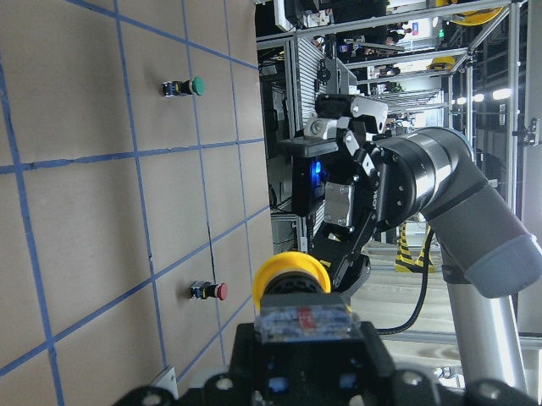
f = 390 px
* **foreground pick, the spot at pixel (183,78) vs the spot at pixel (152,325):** the spot at pixel (152,325)
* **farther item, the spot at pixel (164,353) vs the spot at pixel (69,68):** the spot at pixel (164,353)
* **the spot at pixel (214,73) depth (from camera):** 1.024 metres
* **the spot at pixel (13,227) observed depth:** 0.489 metres
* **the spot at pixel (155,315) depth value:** 0.765 metres
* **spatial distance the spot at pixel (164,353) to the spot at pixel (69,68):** 0.552 metres
